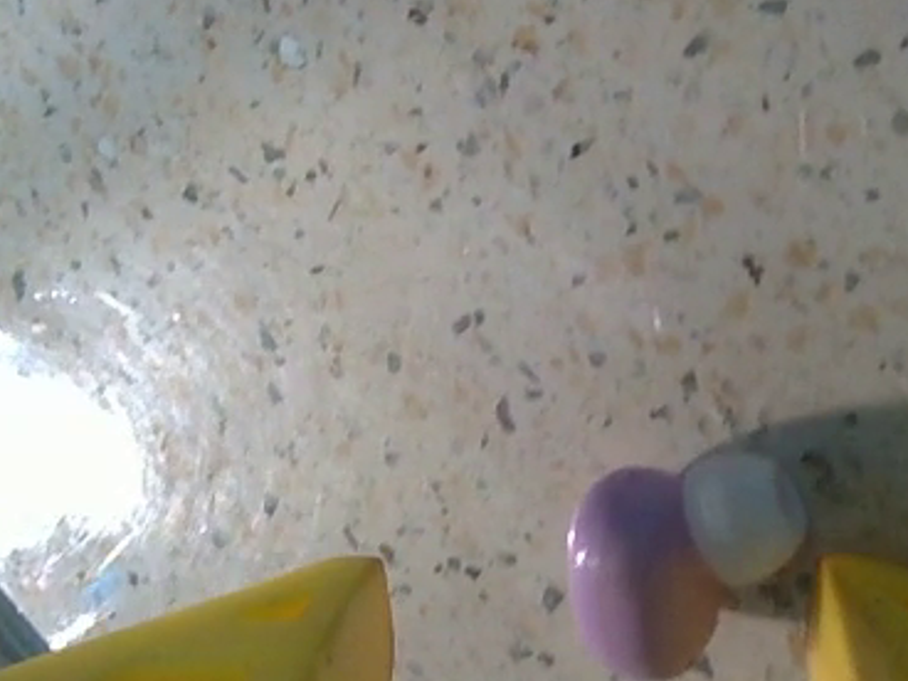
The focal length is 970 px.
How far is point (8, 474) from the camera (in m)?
0.171
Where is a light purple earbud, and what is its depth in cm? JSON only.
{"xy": [660, 539], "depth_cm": 9.3}
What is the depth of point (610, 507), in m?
0.096
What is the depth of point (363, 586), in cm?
8.3
